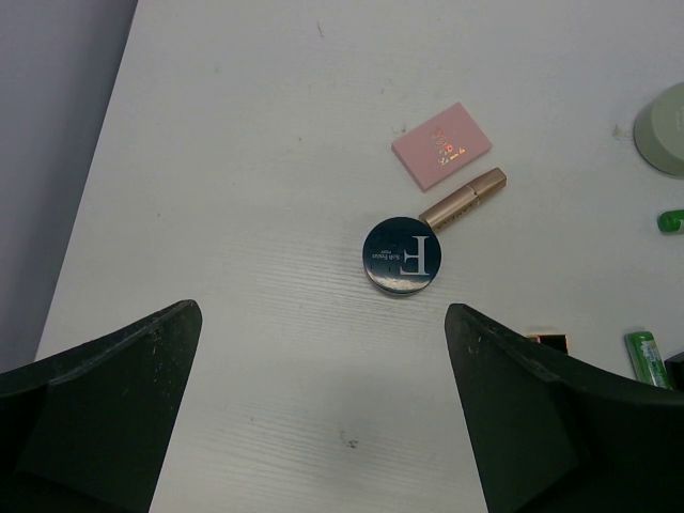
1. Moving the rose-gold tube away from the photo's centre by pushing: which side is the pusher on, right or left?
left
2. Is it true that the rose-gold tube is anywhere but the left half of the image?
yes
